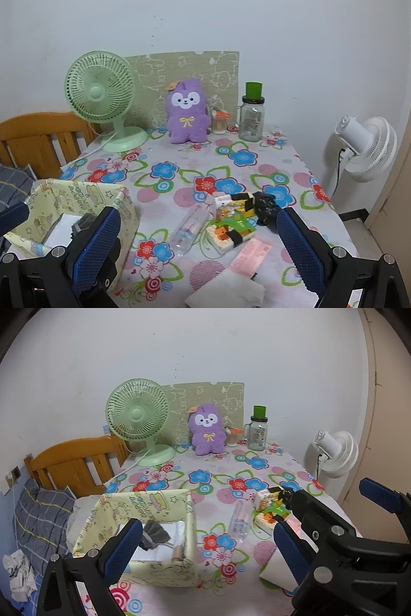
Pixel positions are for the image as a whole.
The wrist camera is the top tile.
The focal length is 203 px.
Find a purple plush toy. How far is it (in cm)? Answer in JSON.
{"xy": [188, 112], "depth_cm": 62.4}
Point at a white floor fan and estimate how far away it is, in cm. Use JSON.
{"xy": [364, 151], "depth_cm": 59.2}
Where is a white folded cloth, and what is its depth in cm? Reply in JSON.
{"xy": [226, 299], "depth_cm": 21.4}
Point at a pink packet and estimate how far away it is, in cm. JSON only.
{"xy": [250, 256], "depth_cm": 28.0}
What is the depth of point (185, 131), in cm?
63.0
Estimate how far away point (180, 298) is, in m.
0.233
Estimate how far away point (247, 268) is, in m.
0.260
